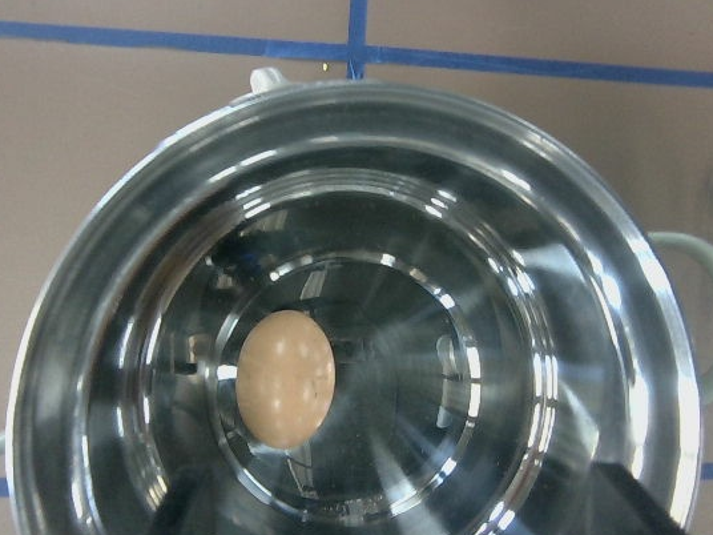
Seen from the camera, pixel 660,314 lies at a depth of 21.8 cm.
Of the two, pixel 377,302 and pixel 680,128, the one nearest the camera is pixel 377,302.
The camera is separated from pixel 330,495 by 29.9 cm.
